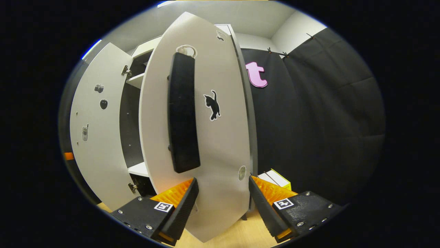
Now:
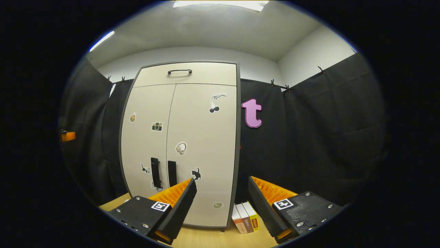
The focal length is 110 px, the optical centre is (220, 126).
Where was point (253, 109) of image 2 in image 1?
[255, 70]
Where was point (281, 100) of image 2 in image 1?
[282, 64]
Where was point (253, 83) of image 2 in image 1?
[251, 51]
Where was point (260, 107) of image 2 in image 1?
[262, 69]
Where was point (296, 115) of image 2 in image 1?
[301, 76]
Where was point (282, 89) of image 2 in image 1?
[281, 56]
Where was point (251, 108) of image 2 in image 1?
[253, 69]
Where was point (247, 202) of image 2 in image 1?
[272, 171]
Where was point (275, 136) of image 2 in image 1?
[285, 97]
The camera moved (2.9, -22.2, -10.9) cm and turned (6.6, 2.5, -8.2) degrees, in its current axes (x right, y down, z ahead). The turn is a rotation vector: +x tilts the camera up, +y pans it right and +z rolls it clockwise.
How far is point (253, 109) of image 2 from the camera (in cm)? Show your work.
Same point in image 1: (255, 70)
Lens distortion: too large to triangulate
Estimated depth ≈ 98.2 cm
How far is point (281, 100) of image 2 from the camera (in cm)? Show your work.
Same point in image 1: (282, 64)
Lens distortion: too large to triangulate
Estimated depth ≈ 107.9 cm
